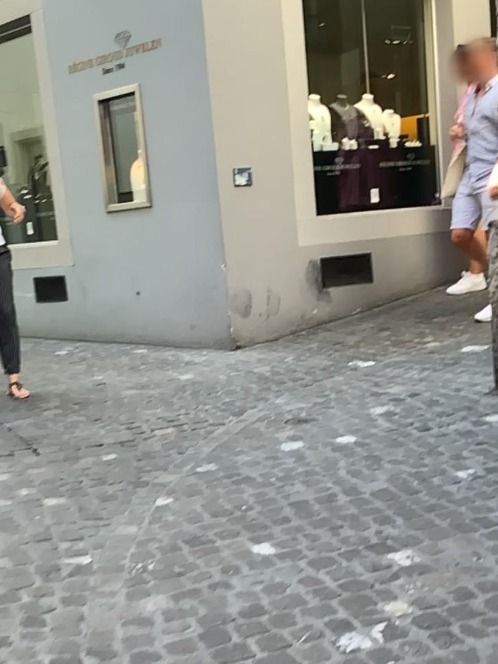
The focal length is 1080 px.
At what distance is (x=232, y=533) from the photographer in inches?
148

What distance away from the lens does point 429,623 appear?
2912 millimetres

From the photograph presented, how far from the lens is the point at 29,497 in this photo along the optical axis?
435 cm

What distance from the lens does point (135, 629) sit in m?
3.02

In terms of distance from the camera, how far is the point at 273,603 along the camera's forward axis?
3.12 meters

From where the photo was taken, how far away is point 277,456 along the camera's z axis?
4.62 m
